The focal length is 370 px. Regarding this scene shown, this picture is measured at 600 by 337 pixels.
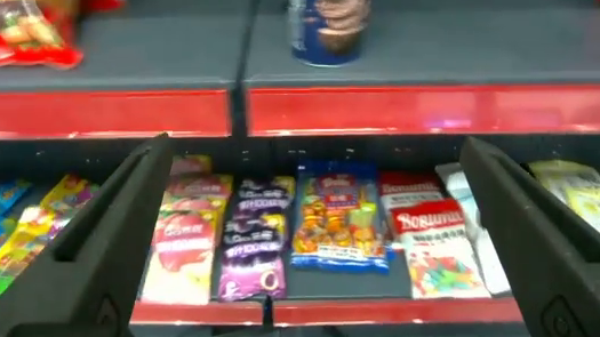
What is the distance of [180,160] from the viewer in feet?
2.55

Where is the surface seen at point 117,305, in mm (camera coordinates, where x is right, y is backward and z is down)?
(-41, -82, 31)

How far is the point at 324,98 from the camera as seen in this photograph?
30.8 cm

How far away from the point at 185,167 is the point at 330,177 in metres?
0.30

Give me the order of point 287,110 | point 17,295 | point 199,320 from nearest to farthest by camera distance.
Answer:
point 17,295, point 287,110, point 199,320

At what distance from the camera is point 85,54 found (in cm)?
35.3

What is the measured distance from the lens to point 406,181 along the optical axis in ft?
2.50

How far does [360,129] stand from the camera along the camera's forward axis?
317mm

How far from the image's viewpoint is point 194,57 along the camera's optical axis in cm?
34.1

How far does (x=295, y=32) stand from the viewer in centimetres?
32.7

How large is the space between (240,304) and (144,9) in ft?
1.46

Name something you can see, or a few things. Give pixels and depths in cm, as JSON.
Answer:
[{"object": "blue can", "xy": [327, 10], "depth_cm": 29.6}]

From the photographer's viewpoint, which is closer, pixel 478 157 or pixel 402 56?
pixel 478 157

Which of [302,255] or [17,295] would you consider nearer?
[17,295]

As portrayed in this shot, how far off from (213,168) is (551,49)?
1.990 ft

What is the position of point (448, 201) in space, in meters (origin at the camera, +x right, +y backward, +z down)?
(0.271, -0.690, 0.061)

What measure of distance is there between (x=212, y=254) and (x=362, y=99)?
1.416 feet

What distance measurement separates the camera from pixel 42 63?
33.8 cm
